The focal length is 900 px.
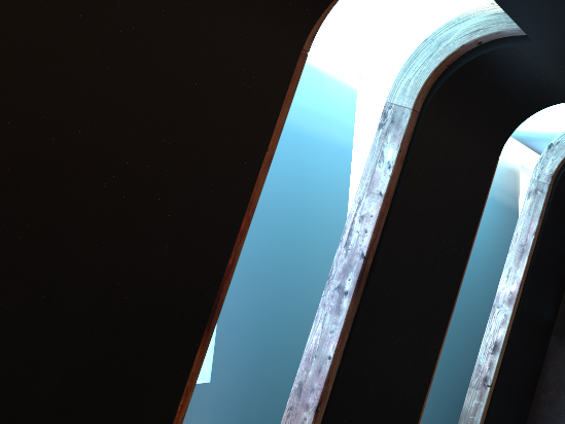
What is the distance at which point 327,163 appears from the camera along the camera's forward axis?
6.79 metres

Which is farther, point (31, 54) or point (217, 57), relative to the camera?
point (217, 57)

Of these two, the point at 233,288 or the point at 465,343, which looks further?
the point at 465,343

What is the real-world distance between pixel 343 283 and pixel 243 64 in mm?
1953

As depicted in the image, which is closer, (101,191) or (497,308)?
(101,191)

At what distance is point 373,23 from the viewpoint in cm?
663

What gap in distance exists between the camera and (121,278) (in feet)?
11.1

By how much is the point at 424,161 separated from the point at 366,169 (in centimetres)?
41

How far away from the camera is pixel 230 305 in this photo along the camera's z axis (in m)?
5.75

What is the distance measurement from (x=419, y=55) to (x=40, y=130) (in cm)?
280

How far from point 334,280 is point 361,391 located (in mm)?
773

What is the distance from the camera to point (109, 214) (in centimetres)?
320

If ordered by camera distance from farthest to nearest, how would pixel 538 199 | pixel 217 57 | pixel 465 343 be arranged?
1. pixel 465 343
2. pixel 538 199
3. pixel 217 57

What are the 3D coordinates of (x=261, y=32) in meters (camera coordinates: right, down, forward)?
(-0.09, -0.71, 3.58)

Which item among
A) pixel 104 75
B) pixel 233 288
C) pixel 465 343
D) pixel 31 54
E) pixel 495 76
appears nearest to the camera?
pixel 31 54

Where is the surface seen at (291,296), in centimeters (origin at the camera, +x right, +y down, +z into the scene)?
(7, 56, 642)

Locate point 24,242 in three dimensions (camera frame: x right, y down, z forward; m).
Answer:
(-0.79, 0.08, 2.92)

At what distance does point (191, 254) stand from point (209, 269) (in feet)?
0.53

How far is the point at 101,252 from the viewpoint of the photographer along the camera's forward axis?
324 centimetres

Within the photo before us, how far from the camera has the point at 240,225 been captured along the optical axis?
3.91m

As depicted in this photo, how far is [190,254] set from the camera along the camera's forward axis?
3.68 metres

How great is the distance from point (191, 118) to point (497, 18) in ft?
7.34

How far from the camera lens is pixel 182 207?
3533 millimetres
